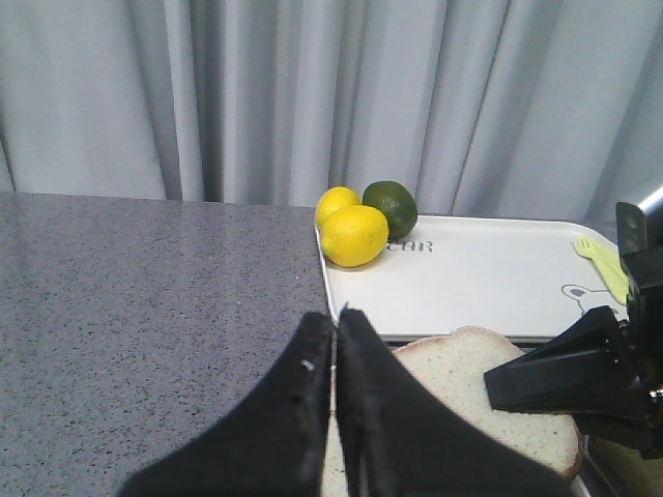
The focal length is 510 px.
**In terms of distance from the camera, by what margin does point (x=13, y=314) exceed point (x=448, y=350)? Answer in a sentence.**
I'd say 12.4 centimetres.

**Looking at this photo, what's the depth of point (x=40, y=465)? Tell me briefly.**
30.0 centimetres, roughly.

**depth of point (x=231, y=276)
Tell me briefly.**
51.6 centimetres.

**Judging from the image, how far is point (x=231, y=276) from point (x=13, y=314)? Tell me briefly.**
About 18.8 centimetres apart.

